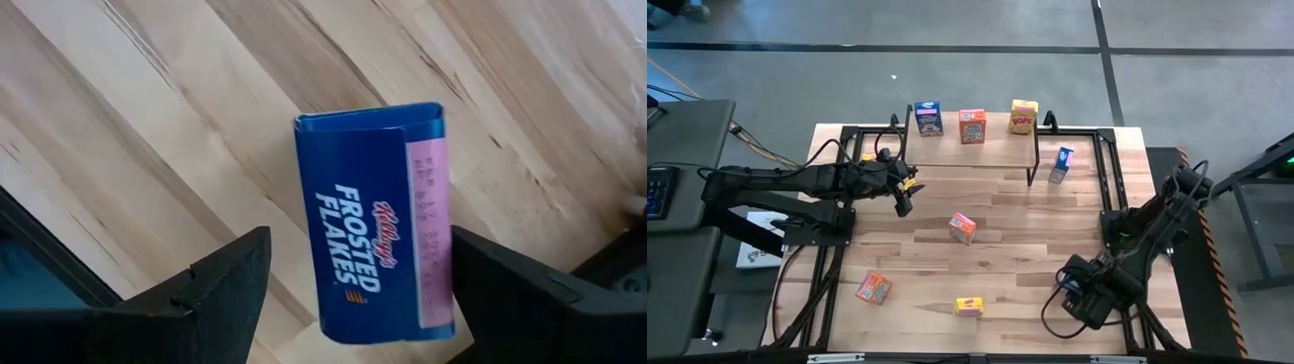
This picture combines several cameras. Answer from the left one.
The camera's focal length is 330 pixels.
The width across the blue cereal box at (369, 242) works out to 1.5 inches.
The physical length of the blue cereal box at (369, 242) comes to roughly 2.6 inches.
The distance between the camera and the blue cereal box at (369, 242) comes out to 3.6 inches.
